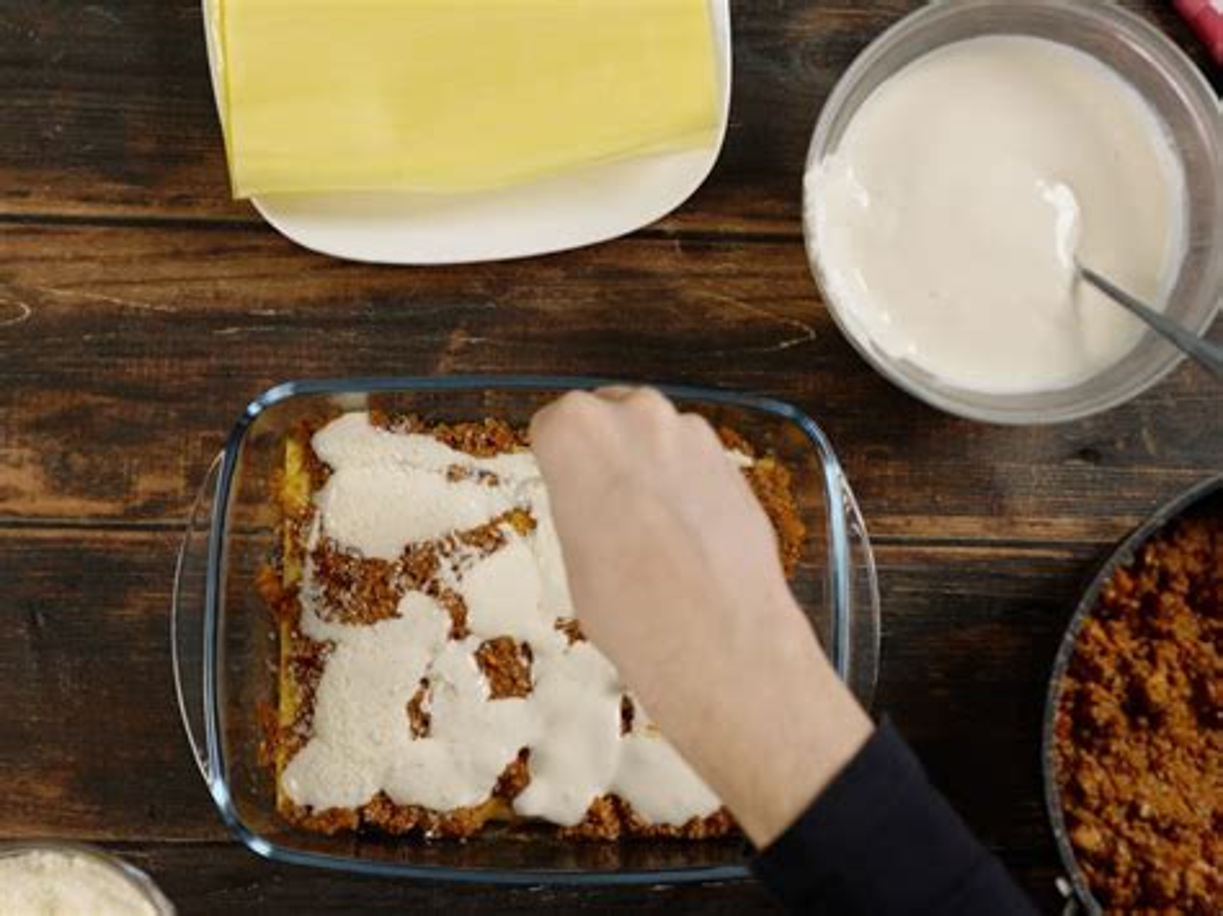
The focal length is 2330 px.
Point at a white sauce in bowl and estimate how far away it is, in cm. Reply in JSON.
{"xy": [999, 215], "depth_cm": 113.5}
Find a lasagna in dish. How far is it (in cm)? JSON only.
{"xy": [455, 646], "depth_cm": 113.2}
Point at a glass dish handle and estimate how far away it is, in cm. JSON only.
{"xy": [194, 615], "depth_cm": 115.0}
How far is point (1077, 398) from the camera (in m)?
1.146
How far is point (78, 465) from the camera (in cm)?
118.3
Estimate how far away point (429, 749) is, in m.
1.127
